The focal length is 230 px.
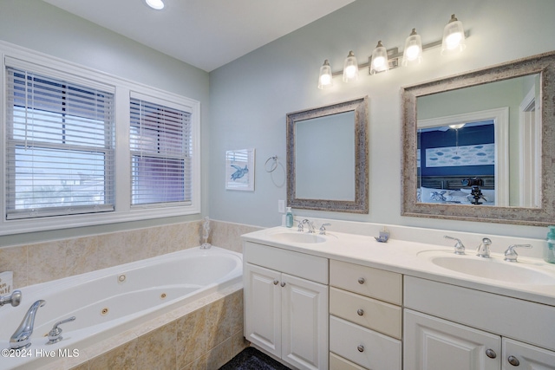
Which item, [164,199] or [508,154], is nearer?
[508,154]

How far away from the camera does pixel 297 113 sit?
6.83 feet

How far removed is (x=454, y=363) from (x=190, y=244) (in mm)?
2466

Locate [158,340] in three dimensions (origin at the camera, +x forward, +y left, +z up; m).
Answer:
(1.35, 0.69, -0.91)

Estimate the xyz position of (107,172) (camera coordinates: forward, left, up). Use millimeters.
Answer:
(2123, 1555, 111)

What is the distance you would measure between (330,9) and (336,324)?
225cm

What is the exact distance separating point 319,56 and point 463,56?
1003 millimetres

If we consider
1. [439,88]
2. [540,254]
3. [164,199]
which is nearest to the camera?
[540,254]

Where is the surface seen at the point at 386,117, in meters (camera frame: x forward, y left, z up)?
(1.64, -0.77, 0.48)

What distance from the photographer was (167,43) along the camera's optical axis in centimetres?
230

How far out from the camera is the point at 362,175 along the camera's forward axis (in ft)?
5.68

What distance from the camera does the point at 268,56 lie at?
2.30 meters

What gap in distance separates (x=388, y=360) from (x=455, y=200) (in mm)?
975

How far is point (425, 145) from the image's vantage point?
150cm

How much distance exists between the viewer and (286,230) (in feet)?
6.50

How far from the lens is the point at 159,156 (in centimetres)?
249

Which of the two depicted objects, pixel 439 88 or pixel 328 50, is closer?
pixel 439 88

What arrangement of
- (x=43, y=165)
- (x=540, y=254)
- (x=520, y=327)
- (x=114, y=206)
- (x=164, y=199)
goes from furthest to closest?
(x=164, y=199) > (x=114, y=206) > (x=43, y=165) > (x=540, y=254) > (x=520, y=327)

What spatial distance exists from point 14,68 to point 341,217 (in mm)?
2631

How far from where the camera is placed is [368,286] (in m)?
1.20

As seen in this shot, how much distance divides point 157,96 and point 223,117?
701 millimetres

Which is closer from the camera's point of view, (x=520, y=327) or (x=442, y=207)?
(x=520, y=327)

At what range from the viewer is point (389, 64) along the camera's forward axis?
1.60m
